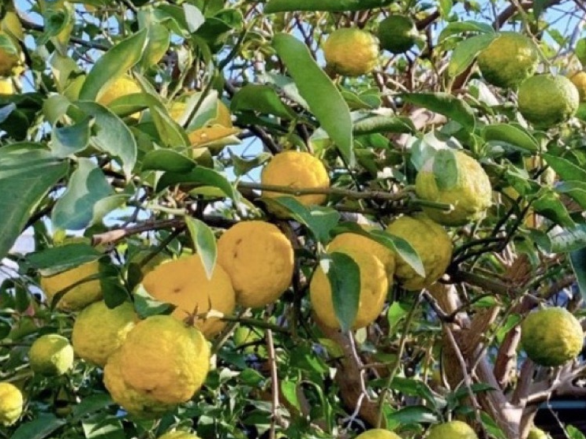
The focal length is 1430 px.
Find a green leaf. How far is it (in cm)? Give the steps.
Position in the image: (318, 94)
Endpoints: (281, 34), (353, 161)
Size in the image = √((353 − 281)² + (161 − 34)²) = 146 px
True size ≈ 11.5 cm
Depth = focal length × true size / size in the image = 1430 × 11.5 / 146 = 112.6 cm
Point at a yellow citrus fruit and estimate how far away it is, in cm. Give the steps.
Position in the image: (164, 359)
Endpoints: (122, 342), (207, 375)
Size in the image = √((207 − 122)² + (375 − 342)²) = 91 px
True size ≈ 7.3 cm
Depth = focal length × true size / size in the image = 1430 × 7.3 / 91 = 114.7 cm
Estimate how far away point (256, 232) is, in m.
1.221
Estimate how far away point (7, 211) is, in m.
0.968
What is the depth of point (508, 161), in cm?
136.3
